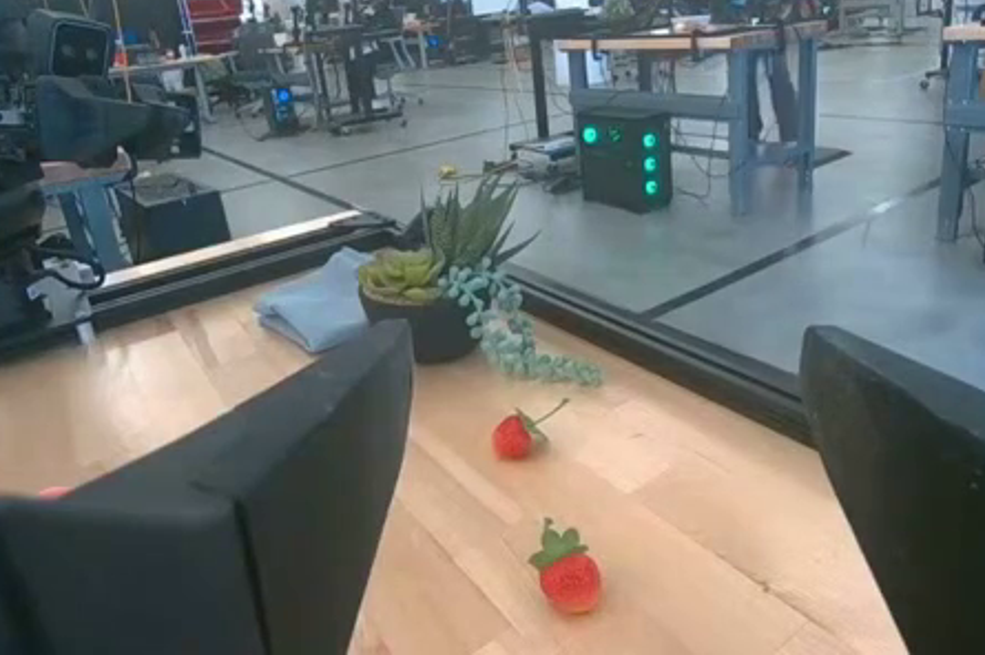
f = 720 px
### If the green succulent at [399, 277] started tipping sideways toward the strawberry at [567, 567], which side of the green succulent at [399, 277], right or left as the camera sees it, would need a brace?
right

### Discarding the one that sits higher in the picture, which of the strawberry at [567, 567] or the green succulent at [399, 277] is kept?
the strawberry

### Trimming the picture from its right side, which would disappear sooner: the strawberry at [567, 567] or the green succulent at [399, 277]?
the strawberry

